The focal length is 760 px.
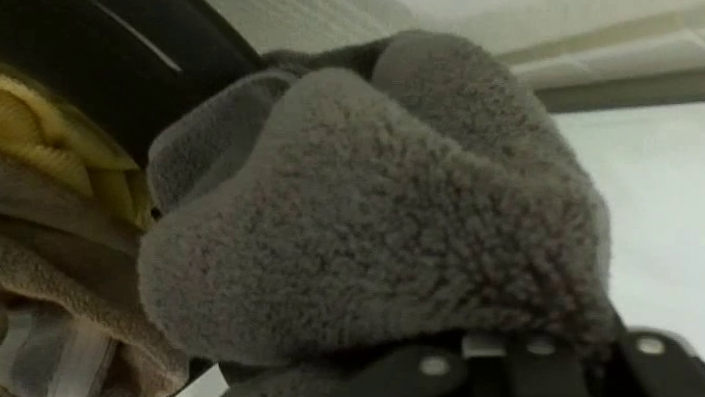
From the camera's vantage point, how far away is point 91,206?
0.67 metres

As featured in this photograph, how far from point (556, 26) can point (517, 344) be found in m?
0.36

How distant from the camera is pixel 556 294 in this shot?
12.3 cm

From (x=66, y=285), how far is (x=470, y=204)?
0.57 m

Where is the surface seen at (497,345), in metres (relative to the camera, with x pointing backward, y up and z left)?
(-0.126, -0.025, -0.025)

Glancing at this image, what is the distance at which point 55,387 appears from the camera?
2.434 feet

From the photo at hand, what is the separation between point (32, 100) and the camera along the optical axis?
0.66 m

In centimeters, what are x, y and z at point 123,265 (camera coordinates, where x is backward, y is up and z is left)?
(-66.8, -5.8, 19.4)

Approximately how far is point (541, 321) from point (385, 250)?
0.03 m

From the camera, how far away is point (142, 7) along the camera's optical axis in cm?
44.6

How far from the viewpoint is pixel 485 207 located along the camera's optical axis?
0.406ft

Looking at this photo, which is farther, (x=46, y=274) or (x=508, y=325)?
(x=46, y=274)

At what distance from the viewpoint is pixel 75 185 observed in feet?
2.25

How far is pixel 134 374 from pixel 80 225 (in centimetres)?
18.2

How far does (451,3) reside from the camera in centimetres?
47.0

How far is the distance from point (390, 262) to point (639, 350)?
0.04 meters

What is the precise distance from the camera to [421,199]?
0.414 feet

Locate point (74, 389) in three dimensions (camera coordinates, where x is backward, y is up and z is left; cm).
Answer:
(-74.0, -18.1, 26.1)

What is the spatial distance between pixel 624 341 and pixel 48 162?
24.63 inches
